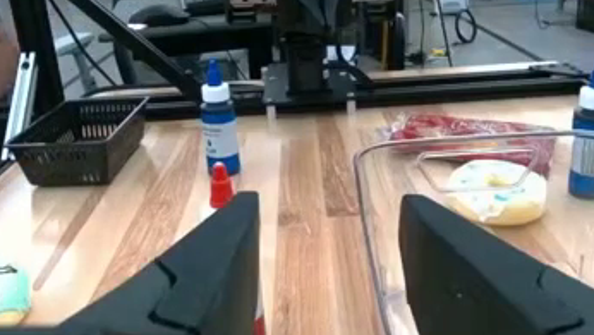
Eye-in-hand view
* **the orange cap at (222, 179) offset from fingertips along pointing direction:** 21 cm
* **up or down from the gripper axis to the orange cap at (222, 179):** down
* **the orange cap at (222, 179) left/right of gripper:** left
